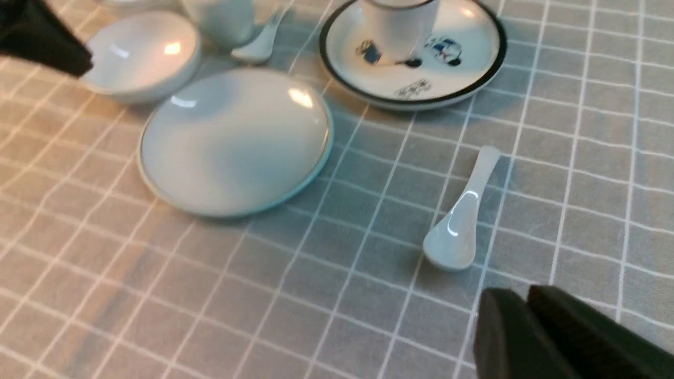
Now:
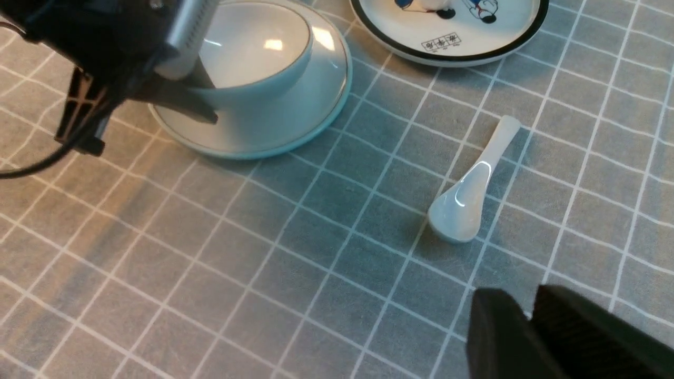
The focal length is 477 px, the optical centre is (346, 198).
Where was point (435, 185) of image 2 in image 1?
[427, 218]
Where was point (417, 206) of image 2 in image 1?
[412, 240]
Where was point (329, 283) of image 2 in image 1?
[334, 325]
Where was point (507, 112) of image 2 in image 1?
[486, 143]
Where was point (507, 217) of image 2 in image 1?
[502, 241]
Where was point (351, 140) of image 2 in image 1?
[341, 186]
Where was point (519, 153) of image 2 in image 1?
[504, 180]
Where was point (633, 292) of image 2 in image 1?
[638, 301]
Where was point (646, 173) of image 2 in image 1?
[631, 183]
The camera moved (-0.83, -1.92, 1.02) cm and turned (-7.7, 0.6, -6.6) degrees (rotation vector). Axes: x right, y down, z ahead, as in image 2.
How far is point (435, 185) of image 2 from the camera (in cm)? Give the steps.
Match in image 1: (427, 218)
Lens distortion: small
Corrected for the turn = (427, 218) rotated by (7.7, -0.6, 6.6) degrees = (423, 163)
Shift in y = 163 − 185 = -22 px
Pixels from centre = 163 − 198 = -35 px
Depth = (focal length × move down − pixels from centre × move ahead) ÷ shift = (477 × (-1.92) − (-35) × 1.02) ÷ (-22) = (-915.84 − (-35.7)) ÷ (-22) = -880.14 ÷ (-22) = 40.0 cm
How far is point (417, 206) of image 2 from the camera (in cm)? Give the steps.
Match in image 1: (412, 240)
Lens distortion: small
Corrected for the turn = (412, 240) rotated by (7.7, -0.6, 6.6) degrees = (405, 183)
Shift in y = 183 − 206 = -23 px
Pixels from centre = 183 − 198 = -15 px
Depth = (focal length × move down − pixels from centre × move ahead) ÷ shift = (477 × (-1.92) − (-15) × 1.02) ÷ (-23) = (-915.84 − (-15.3)) ÷ (-23) = -900.54 ÷ (-23) = 39.2 cm
